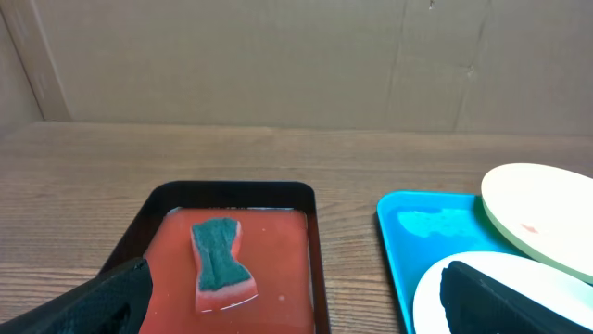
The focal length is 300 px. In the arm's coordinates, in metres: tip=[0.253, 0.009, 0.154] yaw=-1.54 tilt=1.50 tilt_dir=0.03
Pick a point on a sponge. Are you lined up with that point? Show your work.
Sponge: pixel (225, 284)
Spot straight below the gripper: below the image
Gap right in the image ≈ -0.055 m
Gap up in the image ≈ 0.104 m
Image right, in the arm's axes = (cos(yaw), sin(yaw)) = (cos(-1.54), sin(-1.54)) = (0.031, -1.000)
Image up, in the arm's axes = (-sin(yaw), cos(yaw)) = (1.000, 0.031)
Move = gap right × image right + gap up × image up = -0.055 × (0.031, -1.000) + 0.104 × (1.000, 0.031) = (0.102, 0.058) m
Target = tip + move = (0.253, 0.009) + (0.102, 0.058) = (0.355, 0.067) m
Distance to move = √(0.102² + 0.058²) = 0.117 m
Lined up (within 0.02 m)? 0.117 ≥ 0.02, so no
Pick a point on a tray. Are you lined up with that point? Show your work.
Tray: pixel (435, 224)
Spot straight below the gripper: below the image
Gap right in the image ≈ 0.174 m
Gap up in the image ≈ 0.215 m
Image right, in the arm's axes = (cos(yaw), sin(yaw)) = (cos(-1.54), sin(-1.54)) = (0.031, -1.000)
Image up, in the arm's axes = (-sin(yaw), cos(yaw)) = (1.000, 0.031)
Move = gap right × image right + gap up × image up = 0.174 × (0.031, -1.000) + 0.215 × (1.000, 0.031) = (0.220, -0.167) m
Target = tip + move = (0.253, 0.009) + (0.220, -0.167) = (0.473, -0.158) m
Distance to move = √(0.220² + (-0.167)²) = 0.276 m
Lined up (within 0.02 m)? 0.276 ≥ 0.02, so no
